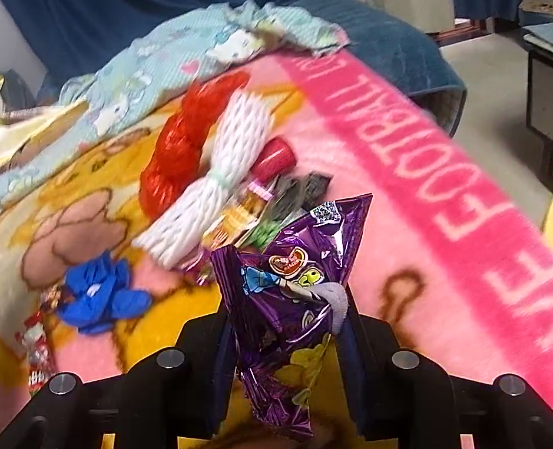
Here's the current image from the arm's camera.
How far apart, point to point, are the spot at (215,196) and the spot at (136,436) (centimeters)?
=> 19.4 centimeters
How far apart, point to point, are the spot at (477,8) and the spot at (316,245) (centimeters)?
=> 191.5 centimeters
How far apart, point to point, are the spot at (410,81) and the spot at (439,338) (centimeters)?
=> 66.7 centimeters
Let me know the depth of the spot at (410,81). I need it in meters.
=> 0.686 meters
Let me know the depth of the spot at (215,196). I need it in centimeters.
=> 23.7 centimeters
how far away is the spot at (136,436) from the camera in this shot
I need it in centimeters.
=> 5.3 centimeters
